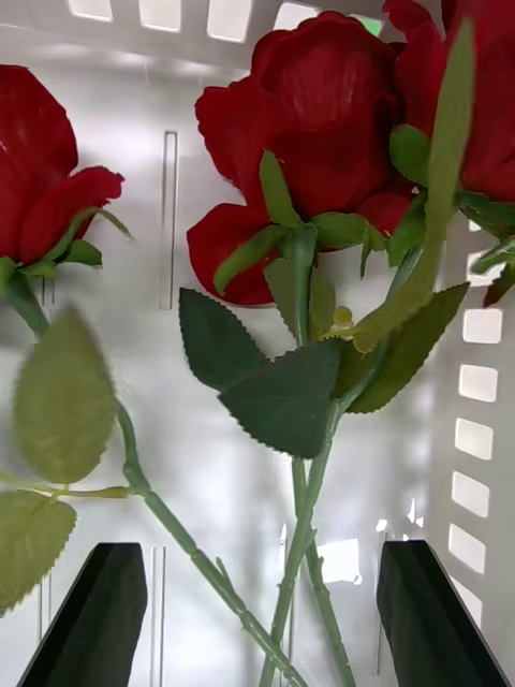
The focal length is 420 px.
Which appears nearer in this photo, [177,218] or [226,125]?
[226,125]

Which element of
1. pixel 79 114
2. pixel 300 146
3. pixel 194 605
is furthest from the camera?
pixel 194 605

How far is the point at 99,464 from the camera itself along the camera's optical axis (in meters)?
0.178

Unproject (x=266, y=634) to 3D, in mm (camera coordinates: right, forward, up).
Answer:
(7, 196, -136)

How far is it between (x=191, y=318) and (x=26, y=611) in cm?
14.3

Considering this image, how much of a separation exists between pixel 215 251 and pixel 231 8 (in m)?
0.085

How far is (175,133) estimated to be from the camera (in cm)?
17.6

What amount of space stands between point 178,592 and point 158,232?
159mm

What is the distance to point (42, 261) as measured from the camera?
15.8cm

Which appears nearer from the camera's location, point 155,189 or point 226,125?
point 226,125

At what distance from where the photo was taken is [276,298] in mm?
171

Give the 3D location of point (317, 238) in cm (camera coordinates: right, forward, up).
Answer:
(2.4, 15.5, 3.9)

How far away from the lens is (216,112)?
0.149m

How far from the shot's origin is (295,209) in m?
0.146

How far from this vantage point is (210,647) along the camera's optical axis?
19.2 cm

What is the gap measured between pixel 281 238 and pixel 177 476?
110 mm

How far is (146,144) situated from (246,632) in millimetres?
222

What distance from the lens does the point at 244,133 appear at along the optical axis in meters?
0.143

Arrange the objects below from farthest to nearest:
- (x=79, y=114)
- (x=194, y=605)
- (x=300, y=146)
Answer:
(x=194, y=605) > (x=79, y=114) > (x=300, y=146)

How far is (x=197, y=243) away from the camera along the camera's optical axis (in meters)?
0.171

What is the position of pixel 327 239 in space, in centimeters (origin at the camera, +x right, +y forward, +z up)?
(2.8, 15.7, 3.9)

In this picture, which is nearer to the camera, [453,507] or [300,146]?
[300,146]
